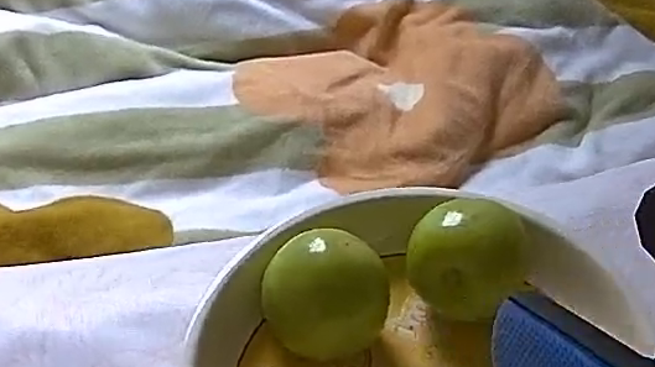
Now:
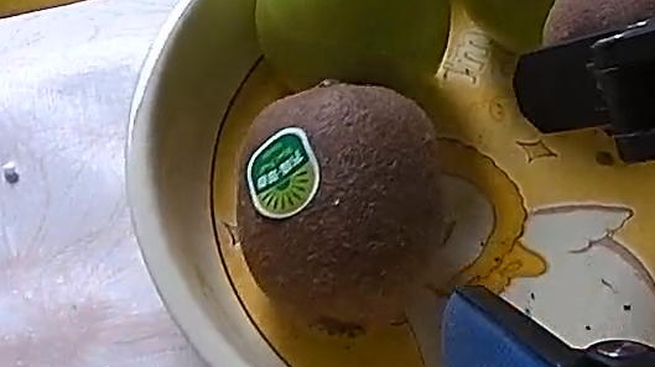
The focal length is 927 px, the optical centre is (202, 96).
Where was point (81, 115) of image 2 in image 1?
[146, 342]
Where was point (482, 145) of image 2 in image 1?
out of view
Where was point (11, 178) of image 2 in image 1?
out of view
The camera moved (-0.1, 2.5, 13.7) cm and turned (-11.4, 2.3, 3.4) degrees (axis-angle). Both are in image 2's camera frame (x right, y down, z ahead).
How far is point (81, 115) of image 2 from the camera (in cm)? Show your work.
Same point in image 1: (146, 342)
Lens distortion: too large to triangulate
Estimated depth ≈ 28.4 cm
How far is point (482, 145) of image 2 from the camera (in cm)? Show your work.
Same point in image 1: out of view, so can't triangulate
Estimated depth ≈ 25.7 cm
